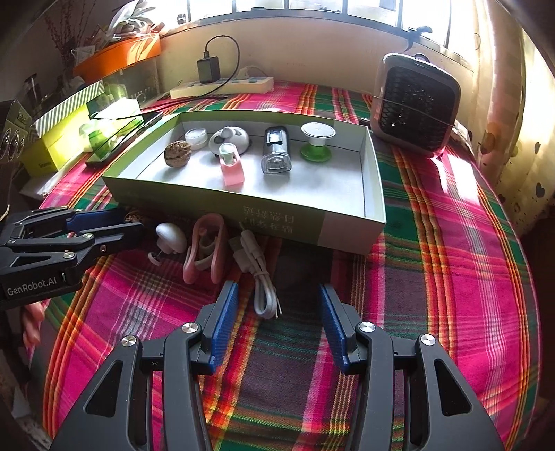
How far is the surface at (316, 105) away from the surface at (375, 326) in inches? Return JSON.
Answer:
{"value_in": 15.0}
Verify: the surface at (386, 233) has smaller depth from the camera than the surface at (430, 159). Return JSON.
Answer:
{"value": true}
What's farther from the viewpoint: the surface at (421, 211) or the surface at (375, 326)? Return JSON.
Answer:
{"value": "surface at (421, 211)"}
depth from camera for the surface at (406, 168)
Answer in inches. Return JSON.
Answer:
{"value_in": 8.4}
